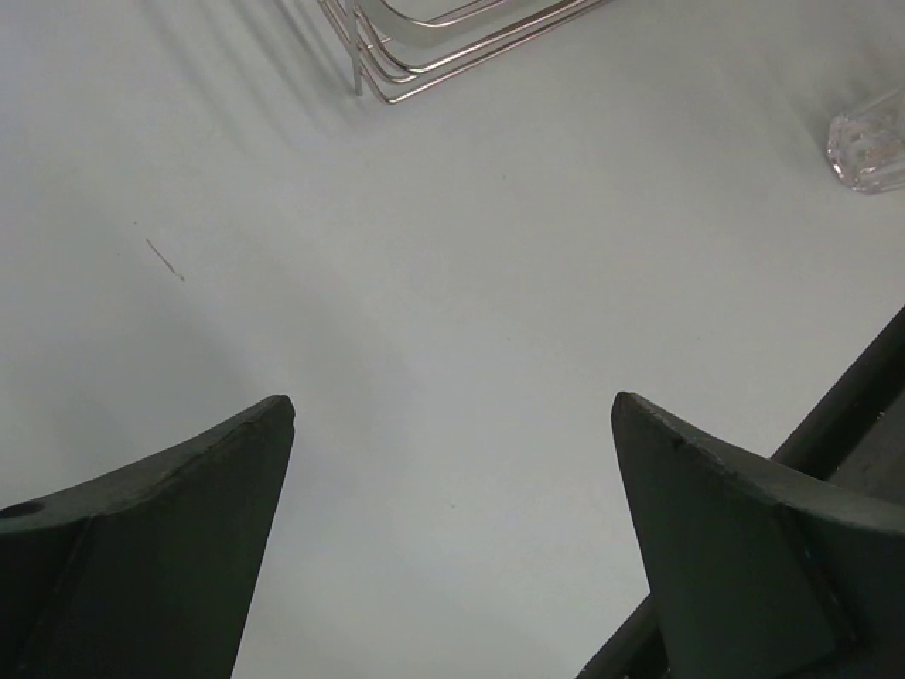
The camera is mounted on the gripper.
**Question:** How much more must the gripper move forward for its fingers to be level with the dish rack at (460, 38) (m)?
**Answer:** 0.252 m ahead.

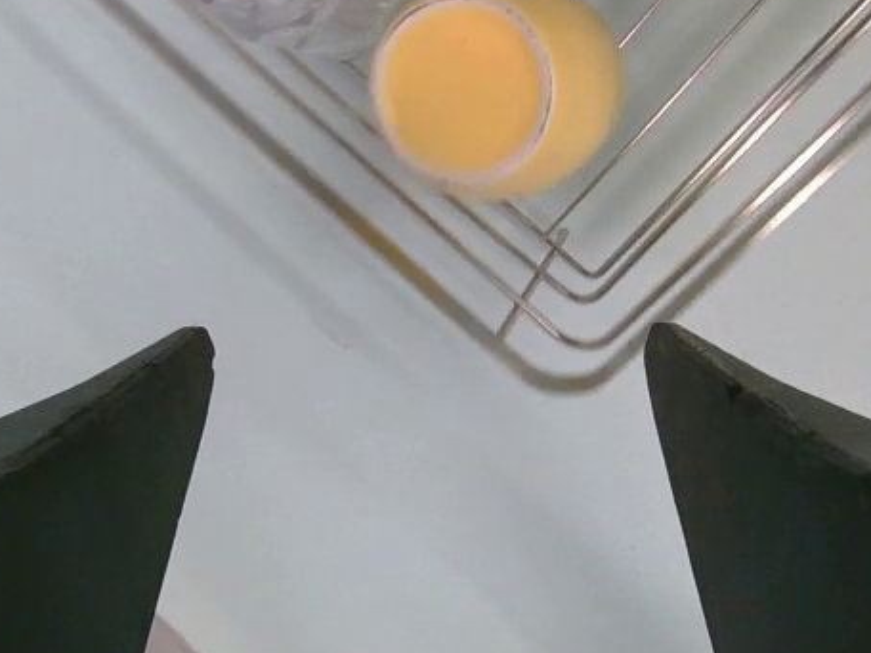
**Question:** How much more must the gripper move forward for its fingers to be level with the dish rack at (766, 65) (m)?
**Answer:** 0.165 m ahead.

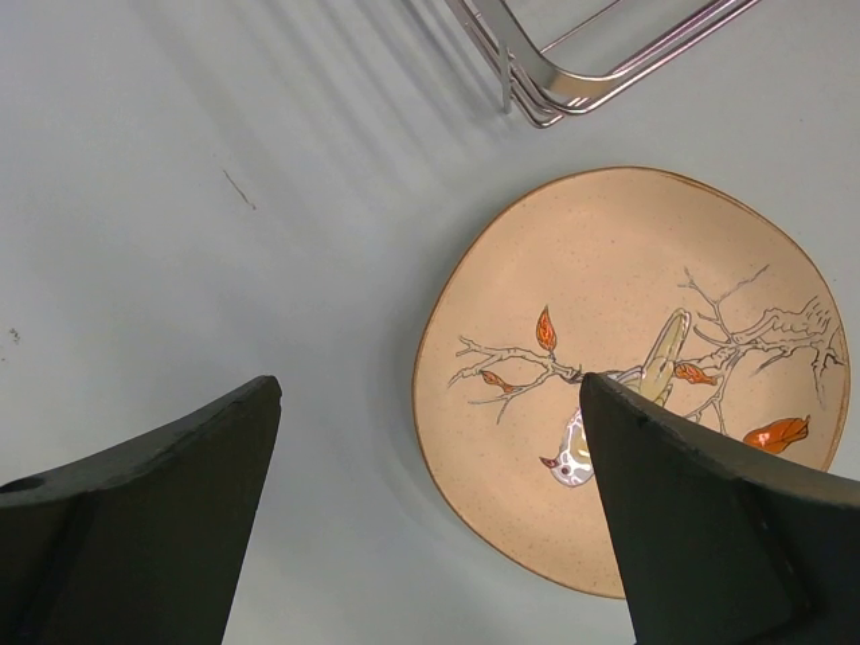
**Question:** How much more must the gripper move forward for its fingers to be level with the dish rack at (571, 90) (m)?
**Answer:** 0.083 m ahead.

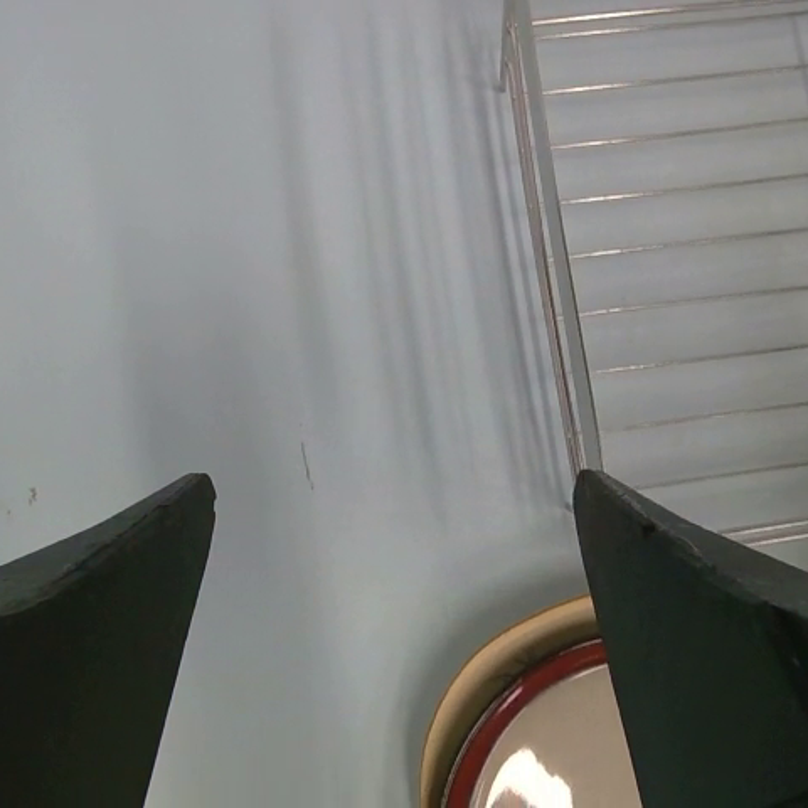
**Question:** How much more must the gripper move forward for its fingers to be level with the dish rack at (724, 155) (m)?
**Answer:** 0.261 m ahead.

